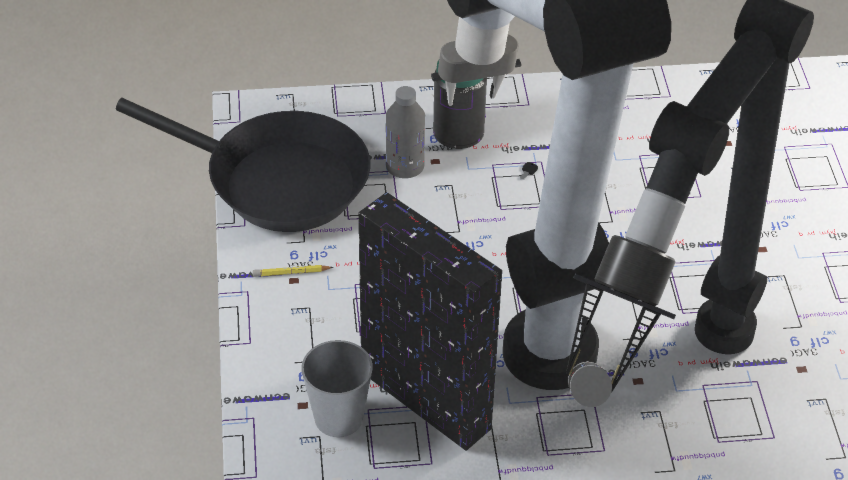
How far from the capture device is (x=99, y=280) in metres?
3.59

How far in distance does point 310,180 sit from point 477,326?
59.6 centimetres

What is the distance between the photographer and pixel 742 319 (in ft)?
7.80

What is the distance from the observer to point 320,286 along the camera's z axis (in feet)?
8.13

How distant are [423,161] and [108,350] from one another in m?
1.09

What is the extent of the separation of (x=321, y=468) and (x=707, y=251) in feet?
2.21

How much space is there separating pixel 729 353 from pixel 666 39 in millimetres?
640

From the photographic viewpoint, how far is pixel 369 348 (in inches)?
91.10

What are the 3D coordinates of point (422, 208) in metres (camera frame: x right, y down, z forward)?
(-0.002, -0.047, 2.589)

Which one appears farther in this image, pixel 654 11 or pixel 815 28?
pixel 815 28

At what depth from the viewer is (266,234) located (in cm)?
254.7

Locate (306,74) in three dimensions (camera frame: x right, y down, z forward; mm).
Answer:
(-273, -384, 4045)

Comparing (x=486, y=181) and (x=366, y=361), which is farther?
(x=486, y=181)

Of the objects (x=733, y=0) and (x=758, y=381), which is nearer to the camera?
(x=758, y=381)

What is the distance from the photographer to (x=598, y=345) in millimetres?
2366

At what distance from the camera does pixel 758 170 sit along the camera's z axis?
84.13 inches

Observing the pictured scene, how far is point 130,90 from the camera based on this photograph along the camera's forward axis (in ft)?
13.12
